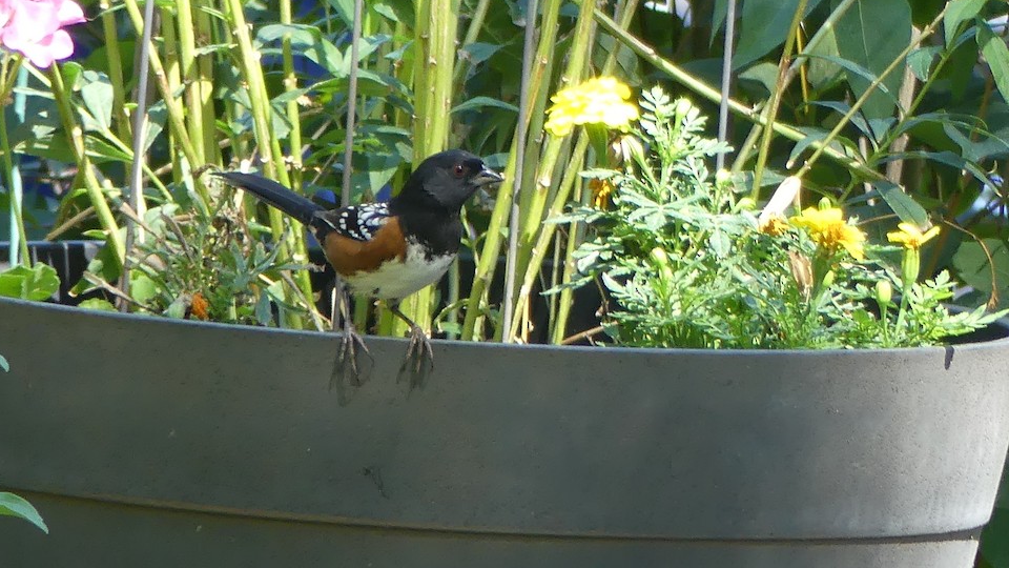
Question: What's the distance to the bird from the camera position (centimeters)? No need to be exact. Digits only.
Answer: 121

